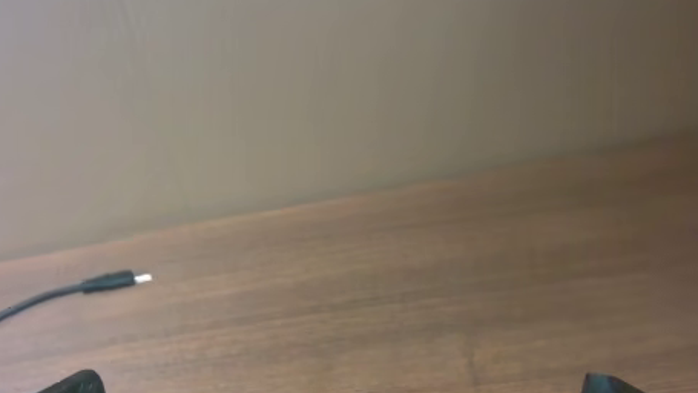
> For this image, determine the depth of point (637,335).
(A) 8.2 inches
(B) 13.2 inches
B
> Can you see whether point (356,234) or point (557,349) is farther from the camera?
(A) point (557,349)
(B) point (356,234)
B
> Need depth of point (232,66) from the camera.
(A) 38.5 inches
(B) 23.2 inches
B
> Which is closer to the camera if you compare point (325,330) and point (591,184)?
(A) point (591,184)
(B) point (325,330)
B
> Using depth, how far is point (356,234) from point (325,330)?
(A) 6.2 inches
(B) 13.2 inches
A
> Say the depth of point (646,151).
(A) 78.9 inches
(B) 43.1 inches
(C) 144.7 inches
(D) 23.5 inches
D
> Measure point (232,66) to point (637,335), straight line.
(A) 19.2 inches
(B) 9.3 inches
A
